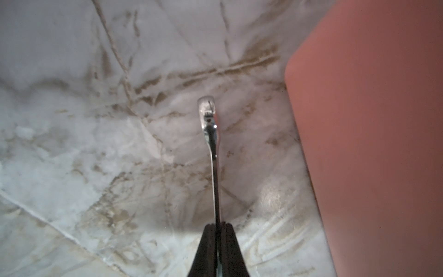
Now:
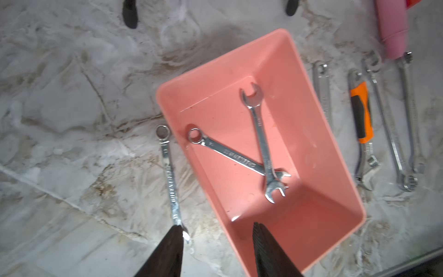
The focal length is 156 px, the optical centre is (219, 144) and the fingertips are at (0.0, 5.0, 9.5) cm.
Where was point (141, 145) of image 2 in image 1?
[189, 140]
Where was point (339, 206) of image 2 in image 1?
out of view
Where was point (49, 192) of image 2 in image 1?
[24, 206]
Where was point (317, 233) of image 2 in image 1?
out of view
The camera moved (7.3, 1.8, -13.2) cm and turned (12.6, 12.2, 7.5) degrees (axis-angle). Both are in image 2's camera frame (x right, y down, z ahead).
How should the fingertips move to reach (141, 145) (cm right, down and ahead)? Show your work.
In image 1: (189, 140)
Lens distortion: small
Without the rotation = (189, 140) rotated by (-12.6, -12.2, -7.5) degrees = (153, 182)
Disparity in y = 182 - 145 = 37 px
Pixels from centre = 182 - 144 = 38 px
Depth = (focal length * move down - pixels from centre * move ahead) / disparity = (156 * 1.8 - 38 * (-13.2)) / 37 = (280.8 - (-501.6)) / 37 = 782.4 / 37 = 21.1 cm
Right of the camera = (x - centre x) * depth / focal length = (141 - 219) * 21.1 / 156 = -10.6 cm
Down from the camera = (y - centre y) * depth / focal length = (145 - 144) * 21.1 / 156 = 0.1 cm
From the fingertips = (right, down, depth) - fingertips = (-10.6, 0.1, 21.1) - (0.0, 5.0, 9.5) = (-10.6, -4.9, 11.6) cm
Is that point where the fingertips would close? no
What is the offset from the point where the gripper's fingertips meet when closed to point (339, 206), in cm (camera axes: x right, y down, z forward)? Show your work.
In image 1: out of view, so can't triangulate
Depth by eye ~ 20.6 cm
Right of the camera ~ 16.0 cm
Down from the camera ~ 7.7 cm
From the fingertips = (right, down, depth) - fingertips = (16.0, 7.7, 20.6) - (0.0, 5.0, 9.5) = (16.0, 2.7, 11.1) cm
Is that point where the fingertips would close? no
